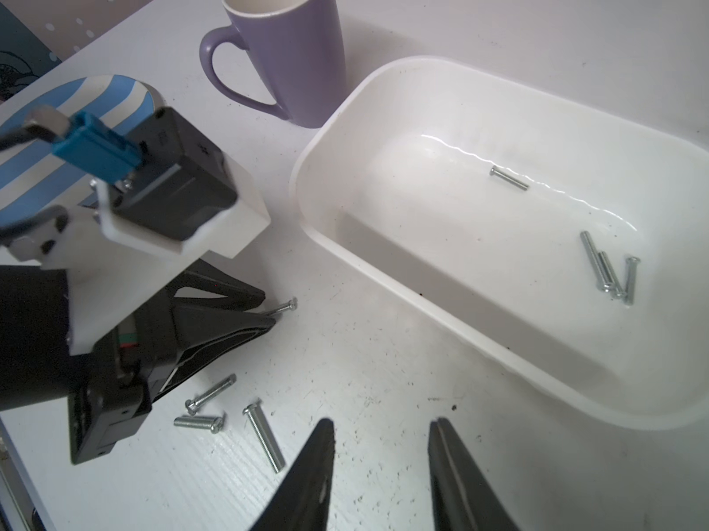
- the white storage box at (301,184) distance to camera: 0.202m
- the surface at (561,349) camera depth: 0.186m
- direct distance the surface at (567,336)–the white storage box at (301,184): 0.201m
